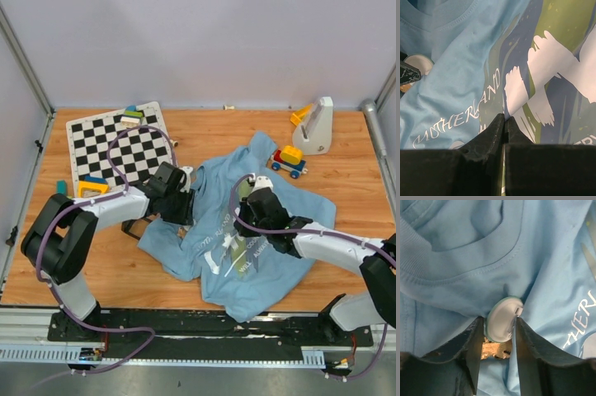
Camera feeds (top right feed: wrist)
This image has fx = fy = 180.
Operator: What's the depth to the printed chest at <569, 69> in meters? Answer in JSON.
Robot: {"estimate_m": 0.156}
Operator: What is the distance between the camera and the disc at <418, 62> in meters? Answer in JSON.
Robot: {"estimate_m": 0.212}
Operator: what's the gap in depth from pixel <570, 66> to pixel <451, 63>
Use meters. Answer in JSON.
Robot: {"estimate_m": 0.040}
